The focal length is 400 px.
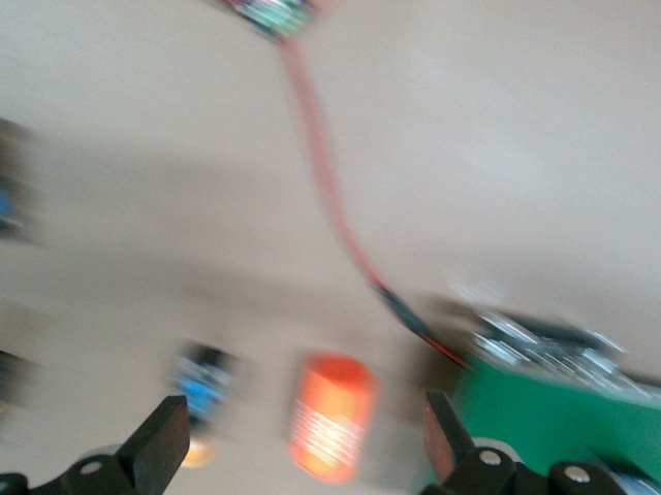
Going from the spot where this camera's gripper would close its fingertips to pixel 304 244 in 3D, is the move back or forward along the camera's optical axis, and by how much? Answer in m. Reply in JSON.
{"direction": "forward", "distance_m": 0.136}

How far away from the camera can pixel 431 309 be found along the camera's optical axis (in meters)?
0.322

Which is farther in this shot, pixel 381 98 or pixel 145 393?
pixel 145 393

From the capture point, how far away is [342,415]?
289 mm

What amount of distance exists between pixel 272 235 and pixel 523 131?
0.658 feet

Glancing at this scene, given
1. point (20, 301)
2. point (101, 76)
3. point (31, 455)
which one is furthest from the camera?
point (31, 455)

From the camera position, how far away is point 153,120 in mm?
270

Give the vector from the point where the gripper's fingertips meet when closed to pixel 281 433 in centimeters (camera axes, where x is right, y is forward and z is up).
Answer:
(-3.4, 17.5, -9.2)

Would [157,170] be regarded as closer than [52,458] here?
Yes

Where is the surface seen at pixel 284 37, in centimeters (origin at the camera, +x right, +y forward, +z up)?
(-3.3, 26.4, 14.3)

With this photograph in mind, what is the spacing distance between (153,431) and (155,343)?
0.673 ft

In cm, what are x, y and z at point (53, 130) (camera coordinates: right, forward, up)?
(-18.8, 26.6, 8.2)

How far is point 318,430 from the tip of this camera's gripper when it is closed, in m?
0.148

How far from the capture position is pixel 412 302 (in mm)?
319

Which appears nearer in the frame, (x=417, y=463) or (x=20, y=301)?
(x=20, y=301)

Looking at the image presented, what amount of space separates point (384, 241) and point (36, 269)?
255mm

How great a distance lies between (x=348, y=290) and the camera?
312mm

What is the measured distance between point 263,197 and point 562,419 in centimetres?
26.2

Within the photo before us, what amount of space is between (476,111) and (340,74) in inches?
4.00

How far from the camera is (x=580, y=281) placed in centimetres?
32.7

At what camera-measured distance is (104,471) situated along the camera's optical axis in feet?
0.331

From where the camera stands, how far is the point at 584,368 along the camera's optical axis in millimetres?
289

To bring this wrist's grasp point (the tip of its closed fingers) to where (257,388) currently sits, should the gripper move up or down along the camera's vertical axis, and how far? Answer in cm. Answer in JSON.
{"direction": "down", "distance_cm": 4.9}

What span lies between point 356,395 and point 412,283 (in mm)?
95

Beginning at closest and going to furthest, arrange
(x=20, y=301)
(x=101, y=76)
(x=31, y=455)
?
1. (x=101, y=76)
2. (x=20, y=301)
3. (x=31, y=455)

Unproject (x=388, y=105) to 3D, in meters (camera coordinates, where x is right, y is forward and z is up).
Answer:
(0.039, 0.281, 0.103)

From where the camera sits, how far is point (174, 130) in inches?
10.73
